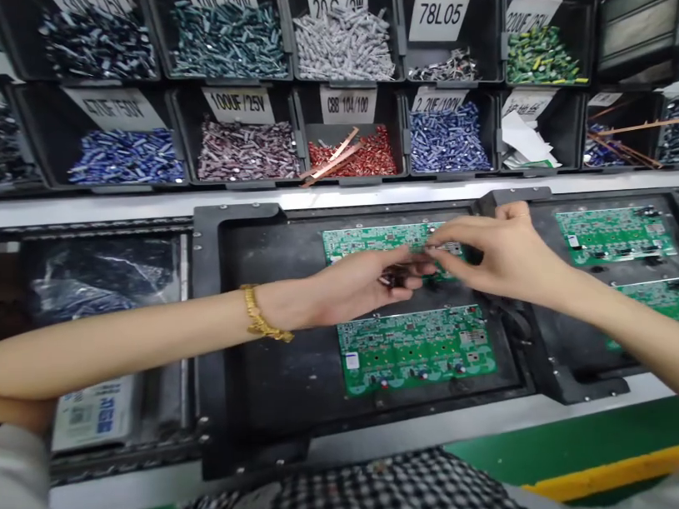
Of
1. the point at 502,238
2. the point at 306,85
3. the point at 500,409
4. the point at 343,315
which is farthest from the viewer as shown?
the point at 306,85

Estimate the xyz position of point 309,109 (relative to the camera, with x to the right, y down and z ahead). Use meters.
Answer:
(-0.034, -0.230, 0.322)

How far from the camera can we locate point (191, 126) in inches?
12.48

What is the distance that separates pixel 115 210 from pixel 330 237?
0.230 metres

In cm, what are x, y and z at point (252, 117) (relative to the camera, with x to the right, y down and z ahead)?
(-10.1, -21.6, 33.1)

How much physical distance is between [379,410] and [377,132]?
0.427 metres

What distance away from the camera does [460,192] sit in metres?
0.312

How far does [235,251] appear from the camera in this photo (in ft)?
0.991

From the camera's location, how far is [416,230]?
0.302 meters

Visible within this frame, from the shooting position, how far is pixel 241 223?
309 mm

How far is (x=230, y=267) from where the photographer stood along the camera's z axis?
0.299 m

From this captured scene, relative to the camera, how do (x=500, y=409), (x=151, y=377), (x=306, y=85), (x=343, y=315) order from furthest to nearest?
(x=151, y=377) → (x=306, y=85) → (x=500, y=409) → (x=343, y=315)

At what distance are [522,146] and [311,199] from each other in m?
0.301

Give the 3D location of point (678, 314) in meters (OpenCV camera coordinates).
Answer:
(0.434, 0.102, 0.273)

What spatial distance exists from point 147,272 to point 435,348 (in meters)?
0.378

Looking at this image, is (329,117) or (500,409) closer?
(500,409)

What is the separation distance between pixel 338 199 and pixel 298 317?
192 millimetres

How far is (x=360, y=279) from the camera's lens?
190mm

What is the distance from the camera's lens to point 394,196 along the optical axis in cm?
31.0

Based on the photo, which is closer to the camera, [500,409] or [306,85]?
[500,409]

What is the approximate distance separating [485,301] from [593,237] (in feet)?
0.645

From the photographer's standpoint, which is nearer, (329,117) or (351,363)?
(351,363)

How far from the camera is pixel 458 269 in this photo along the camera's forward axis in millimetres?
200
